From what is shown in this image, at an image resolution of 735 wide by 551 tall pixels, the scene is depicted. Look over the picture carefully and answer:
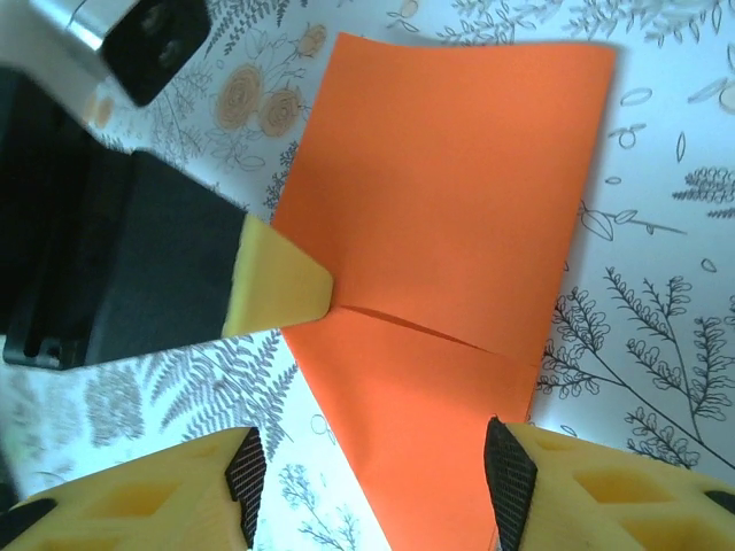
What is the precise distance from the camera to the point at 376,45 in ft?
0.577

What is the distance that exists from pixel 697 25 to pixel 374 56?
10.6 centimetres

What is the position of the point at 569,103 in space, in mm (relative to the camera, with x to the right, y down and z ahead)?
(66, -57, 147)

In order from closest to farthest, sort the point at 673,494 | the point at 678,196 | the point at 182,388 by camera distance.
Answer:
the point at 673,494
the point at 678,196
the point at 182,388

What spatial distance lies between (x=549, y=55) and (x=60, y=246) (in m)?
0.164

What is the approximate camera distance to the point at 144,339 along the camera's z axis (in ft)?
0.379

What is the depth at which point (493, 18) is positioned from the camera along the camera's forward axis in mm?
173

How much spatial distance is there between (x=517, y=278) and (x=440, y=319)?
0.092 feet

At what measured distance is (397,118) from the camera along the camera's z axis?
0.167m

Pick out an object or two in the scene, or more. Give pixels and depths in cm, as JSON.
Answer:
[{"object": "paper", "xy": [448, 207], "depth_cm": 15.6}]

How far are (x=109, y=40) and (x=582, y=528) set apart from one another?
6.19 inches

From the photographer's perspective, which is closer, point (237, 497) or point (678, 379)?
point (237, 497)

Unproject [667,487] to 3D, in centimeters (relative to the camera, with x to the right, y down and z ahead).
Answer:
(4.3, 3.1, 6.4)

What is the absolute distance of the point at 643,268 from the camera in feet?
0.427

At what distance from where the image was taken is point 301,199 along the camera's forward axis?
6.66 inches

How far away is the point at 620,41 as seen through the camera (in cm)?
14.5

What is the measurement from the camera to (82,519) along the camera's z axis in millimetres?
59

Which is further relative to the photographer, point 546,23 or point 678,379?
point 546,23
